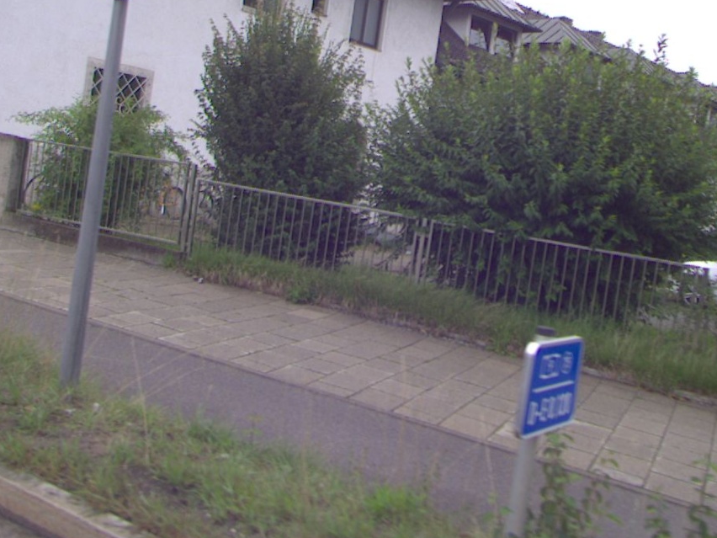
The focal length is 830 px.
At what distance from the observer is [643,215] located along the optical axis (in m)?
8.94

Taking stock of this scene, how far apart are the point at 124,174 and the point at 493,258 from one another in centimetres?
504

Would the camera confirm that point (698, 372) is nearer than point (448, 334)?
Yes

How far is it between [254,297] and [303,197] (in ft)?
4.18

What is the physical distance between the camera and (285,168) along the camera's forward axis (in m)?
10.2

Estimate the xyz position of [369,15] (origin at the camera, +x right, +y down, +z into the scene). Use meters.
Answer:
(0.29, -6.02, 20.16)

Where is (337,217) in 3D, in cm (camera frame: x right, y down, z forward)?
(-25, -63, 1049)

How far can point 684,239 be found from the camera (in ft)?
31.4

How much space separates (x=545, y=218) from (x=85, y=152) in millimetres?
5982

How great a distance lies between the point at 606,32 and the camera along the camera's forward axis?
965 cm

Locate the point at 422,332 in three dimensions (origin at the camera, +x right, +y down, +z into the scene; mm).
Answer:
(674, 632, 8631)

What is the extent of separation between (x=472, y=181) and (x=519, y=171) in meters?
0.55

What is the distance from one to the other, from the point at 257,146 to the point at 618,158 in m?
4.31

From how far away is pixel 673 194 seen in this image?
358 inches

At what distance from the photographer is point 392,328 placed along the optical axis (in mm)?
8621

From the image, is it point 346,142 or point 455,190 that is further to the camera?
point 346,142

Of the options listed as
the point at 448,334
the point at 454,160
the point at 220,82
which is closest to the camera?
the point at 448,334

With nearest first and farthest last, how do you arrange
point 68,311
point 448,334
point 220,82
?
point 68,311, point 448,334, point 220,82

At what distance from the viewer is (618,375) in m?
7.99

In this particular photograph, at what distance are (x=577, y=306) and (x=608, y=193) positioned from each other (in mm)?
1280

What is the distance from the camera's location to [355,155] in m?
11.0

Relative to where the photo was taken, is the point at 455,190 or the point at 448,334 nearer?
the point at 448,334

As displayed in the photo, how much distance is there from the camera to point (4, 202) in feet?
37.3
